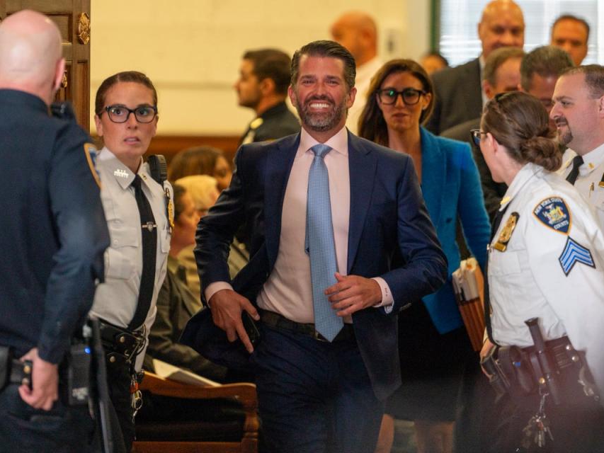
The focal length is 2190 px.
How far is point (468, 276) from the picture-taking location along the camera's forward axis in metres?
8.40

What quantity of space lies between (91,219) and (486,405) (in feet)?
8.72

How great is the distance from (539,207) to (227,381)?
314 centimetres

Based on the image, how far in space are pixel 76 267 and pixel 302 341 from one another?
2.03 meters

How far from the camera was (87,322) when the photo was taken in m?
5.47

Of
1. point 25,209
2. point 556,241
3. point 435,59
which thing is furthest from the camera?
point 435,59

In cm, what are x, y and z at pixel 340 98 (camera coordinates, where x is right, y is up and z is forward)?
(12, 41, 697)

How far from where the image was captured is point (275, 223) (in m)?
6.95

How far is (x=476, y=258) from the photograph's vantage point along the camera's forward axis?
29.0ft

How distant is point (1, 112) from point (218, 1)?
10692 mm

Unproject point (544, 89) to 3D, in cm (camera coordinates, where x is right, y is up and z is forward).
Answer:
(108, 61, 976)

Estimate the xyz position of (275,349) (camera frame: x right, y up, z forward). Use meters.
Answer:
(-0.09, -0.39, 6.98)

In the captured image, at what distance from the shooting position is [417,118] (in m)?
8.75

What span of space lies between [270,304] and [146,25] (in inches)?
352

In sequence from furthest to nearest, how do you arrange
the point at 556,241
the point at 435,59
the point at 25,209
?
the point at 435,59 > the point at 556,241 > the point at 25,209

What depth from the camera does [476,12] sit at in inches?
643

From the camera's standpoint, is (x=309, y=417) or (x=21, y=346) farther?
(x=309, y=417)

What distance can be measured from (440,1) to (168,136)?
224 centimetres

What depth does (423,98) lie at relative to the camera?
8749 mm

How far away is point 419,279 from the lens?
6855 millimetres

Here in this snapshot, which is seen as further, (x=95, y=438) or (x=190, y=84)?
(x=190, y=84)

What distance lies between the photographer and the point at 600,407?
648 cm

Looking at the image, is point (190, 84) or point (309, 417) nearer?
point (309, 417)
